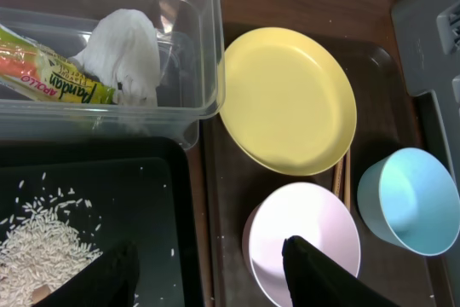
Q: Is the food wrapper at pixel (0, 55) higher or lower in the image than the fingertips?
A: Higher
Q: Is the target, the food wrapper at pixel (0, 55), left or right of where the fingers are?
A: left
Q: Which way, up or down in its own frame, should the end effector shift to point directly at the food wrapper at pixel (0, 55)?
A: up
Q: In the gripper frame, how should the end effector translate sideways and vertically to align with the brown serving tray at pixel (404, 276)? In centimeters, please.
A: 23.9 right; 20.9 down
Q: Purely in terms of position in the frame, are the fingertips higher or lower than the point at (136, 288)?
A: Higher
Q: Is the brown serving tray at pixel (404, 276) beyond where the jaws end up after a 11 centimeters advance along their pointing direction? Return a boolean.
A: True
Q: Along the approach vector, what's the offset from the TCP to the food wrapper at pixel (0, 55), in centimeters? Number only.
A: 18.0
